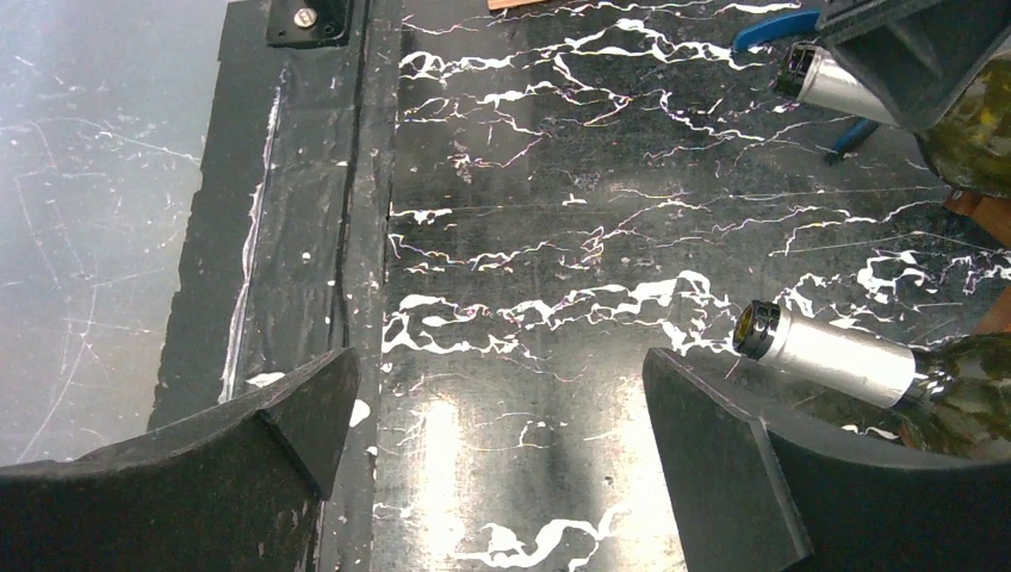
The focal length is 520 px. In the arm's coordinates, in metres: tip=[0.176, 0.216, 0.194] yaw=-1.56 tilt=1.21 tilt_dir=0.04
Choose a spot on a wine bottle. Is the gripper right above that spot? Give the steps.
Wine bottle: at (942, 386)
Spot straight below the gripper: (523, 419)
Offset right in the image ≈ 0.182 m
Offset up in the image ≈ 0.000 m
Image right, in the arm's axes = (cos(yaw), sin(yaw)) = (cos(-1.56), sin(-1.56)) = (0.011, -1.000)
Image up, in the arm's axes = (-sin(yaw), cos(yaw)) = (1.000, 0.011)
Move = offset right × image right + offset up × image up = 0.182 × (0.011, -1.000) + 0.000 × (1.000, 0.011) = (0.002, -0.182) m
New position = tip + move = (0.176, 0.216) + (0.002, -0.182) = (0.178, 0.034) m
Length of the move = √(0.002² + (-0.182)²) = 0.182 m
Lined up (within 0.02 m)? 0.182 ≥ 0.02, so no
